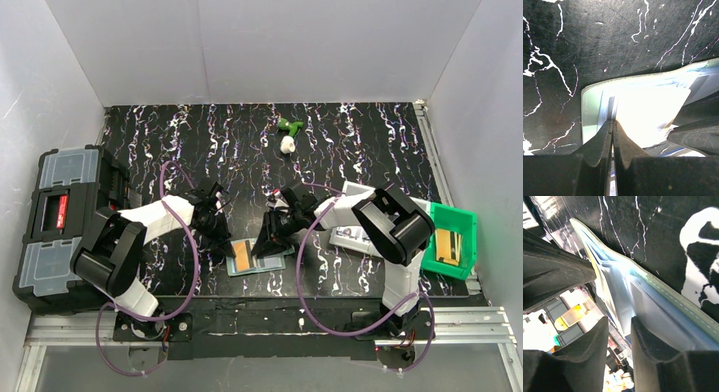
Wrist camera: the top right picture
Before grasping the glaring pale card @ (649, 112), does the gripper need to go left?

nope

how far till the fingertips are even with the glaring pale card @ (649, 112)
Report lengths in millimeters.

Approximately 11 mm.

